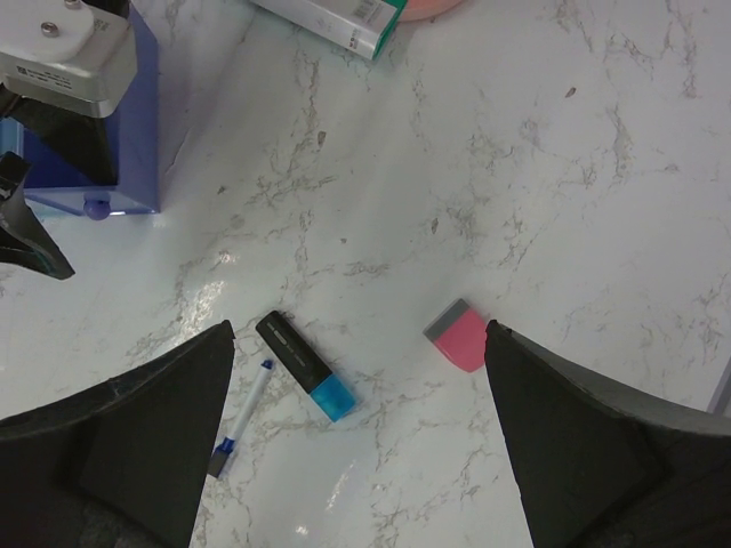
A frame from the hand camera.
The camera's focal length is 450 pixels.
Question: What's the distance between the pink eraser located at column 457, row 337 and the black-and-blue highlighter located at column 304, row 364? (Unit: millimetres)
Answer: 128 millimetres

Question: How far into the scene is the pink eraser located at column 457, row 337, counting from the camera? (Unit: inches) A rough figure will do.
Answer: 14 inches

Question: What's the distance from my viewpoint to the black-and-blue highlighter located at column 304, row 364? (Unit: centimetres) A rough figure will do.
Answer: 37 centimetres

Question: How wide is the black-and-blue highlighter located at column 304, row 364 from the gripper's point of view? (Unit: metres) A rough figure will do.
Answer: 0.03 metres

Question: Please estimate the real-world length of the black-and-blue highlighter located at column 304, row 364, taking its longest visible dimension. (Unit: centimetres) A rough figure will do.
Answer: 11 centimetres

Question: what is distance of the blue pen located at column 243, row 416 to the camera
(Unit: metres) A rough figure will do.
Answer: 0.38 metres

